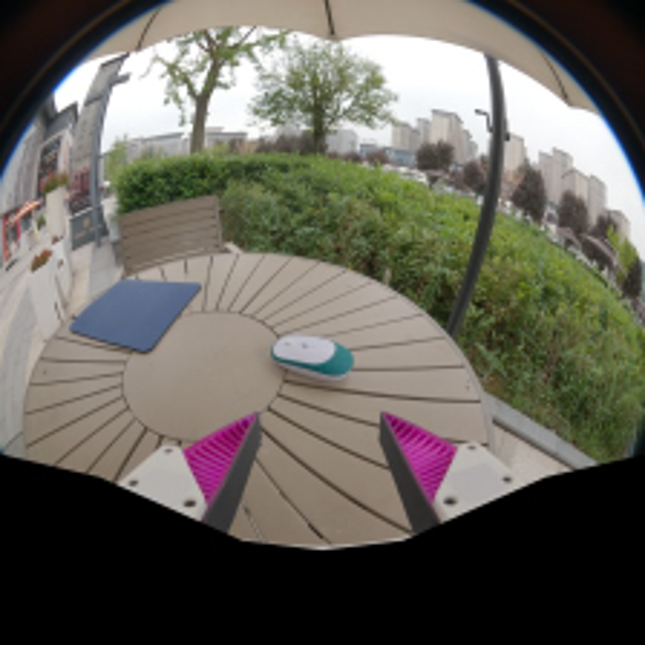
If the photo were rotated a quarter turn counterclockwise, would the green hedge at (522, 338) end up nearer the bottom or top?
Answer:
top
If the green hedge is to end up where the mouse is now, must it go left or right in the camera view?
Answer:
left
